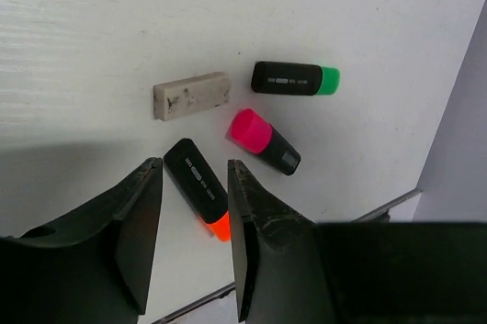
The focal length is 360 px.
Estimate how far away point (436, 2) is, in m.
0.475
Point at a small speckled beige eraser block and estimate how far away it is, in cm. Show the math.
Position in the image: (178, 99)
Opposite edges: (187, 78), (195, 112)
Apparent size = sqrt((195 - 187)^2 + (112 - 78)^2) = 35 px
Real size: about 2.2 cm
Depth = focal length * real size / apparent size = 360 * 2.2 / 35 = 22.6 cm
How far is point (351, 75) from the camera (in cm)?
38.0
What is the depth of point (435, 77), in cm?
57.4
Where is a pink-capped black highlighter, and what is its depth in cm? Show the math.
Position in the image: (252, 132)
Opposite edges: (255, 155), (275, 131)
Apparent size = sqrt((275 - 255)^2 + (155 - 131)^2) = 31 px
Real size: about 2.5 cm
Depth = focal length * real size / apparent size = 360 * 2.5 / 31 = 29.0 cm
